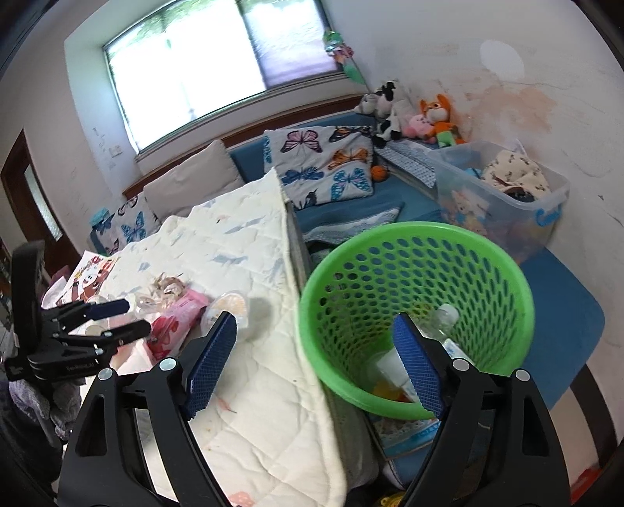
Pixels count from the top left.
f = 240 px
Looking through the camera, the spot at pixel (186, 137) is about 1.68 meters away.
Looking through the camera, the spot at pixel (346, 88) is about 1.69 meters away.
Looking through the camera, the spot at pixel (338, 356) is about 0.29 meters away.
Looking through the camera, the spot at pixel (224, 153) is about 1.17 meters away.
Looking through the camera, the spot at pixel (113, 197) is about 1.30 meters away.
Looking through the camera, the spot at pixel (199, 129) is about 1.67 meters away.
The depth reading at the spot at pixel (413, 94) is 0.99 meters.
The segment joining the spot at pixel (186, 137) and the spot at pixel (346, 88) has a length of 1.42 meters.
